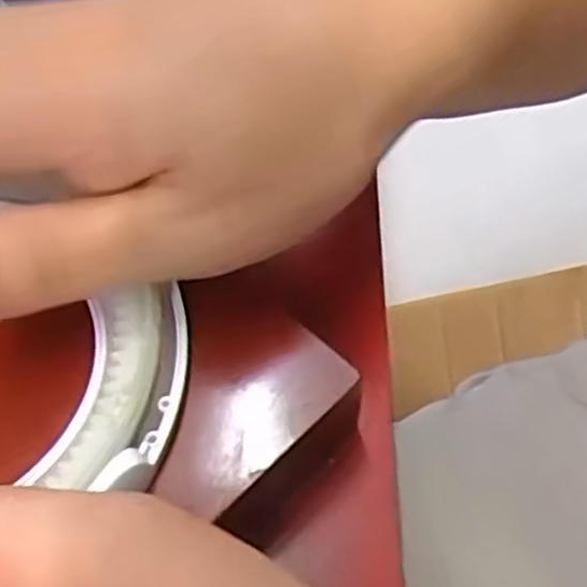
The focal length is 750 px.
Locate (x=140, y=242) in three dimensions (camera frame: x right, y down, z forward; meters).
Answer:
(-0.034, -0.011, 0.167)

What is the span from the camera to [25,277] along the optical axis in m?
0.163

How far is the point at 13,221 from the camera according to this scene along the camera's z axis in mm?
163

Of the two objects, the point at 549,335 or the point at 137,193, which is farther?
the point at 549,335

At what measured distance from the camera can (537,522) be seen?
0.376 metres

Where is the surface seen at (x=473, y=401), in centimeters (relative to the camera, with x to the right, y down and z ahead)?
(10.3, 6.1, 43.2)

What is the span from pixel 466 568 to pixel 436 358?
464 mm

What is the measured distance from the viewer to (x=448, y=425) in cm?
42.3

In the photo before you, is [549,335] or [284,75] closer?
[284,75]

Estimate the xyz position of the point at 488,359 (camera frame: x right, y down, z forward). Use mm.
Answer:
(215, 72, 829)

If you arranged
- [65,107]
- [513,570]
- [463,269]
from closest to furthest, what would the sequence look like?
[65,107]
[513,570]
[463,269]

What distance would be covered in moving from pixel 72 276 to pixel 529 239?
0.709 m

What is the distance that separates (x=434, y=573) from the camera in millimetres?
365

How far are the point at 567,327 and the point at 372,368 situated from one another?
0.665 m

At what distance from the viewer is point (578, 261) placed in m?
0.822

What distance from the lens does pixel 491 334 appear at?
2.715 feet

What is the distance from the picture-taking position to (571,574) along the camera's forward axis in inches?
13.94

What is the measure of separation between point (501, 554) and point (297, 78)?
0.284m

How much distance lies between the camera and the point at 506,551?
36.9 cm

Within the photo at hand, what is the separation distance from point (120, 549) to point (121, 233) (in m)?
0.071

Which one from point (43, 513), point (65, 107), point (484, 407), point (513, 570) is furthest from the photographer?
point (484, 407)

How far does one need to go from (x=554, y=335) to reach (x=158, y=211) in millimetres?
737
